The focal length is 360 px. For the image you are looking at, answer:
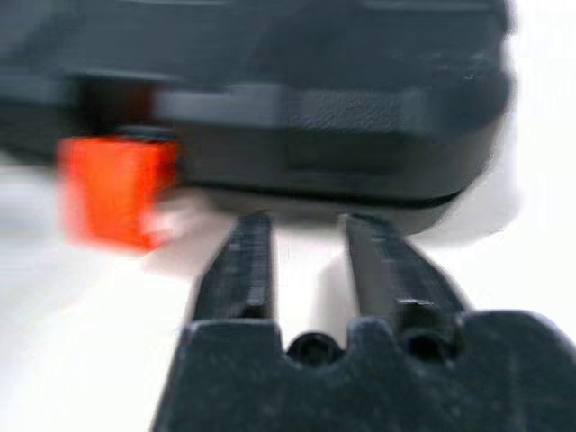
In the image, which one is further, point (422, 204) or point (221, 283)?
point (422, 204)

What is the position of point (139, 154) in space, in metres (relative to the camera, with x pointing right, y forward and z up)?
(-0.043, 0.105, 0.018)

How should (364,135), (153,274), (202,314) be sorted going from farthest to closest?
(153,274)
(364,135)
(202,314)

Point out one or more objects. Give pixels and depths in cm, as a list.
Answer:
- small orange latch (112, 188): 10.6 cm

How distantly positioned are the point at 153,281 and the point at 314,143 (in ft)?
0.26

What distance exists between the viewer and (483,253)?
119 millimetres

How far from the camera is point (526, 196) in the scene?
0.422ft

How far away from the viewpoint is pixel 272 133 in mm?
101

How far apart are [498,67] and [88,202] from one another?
13.4 cm

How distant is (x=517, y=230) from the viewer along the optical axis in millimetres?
122

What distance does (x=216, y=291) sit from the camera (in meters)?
0.07

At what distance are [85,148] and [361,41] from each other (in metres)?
0.10

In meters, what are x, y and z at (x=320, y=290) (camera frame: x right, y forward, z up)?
(0.012, 0.119, -0.025)

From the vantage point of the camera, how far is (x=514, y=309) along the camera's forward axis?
10.7 cm

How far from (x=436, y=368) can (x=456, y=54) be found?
104 millimetres

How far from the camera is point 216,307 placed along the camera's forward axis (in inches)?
2.52

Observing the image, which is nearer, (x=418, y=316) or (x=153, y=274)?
(x=418, y=316)

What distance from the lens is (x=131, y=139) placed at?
111 millimetres
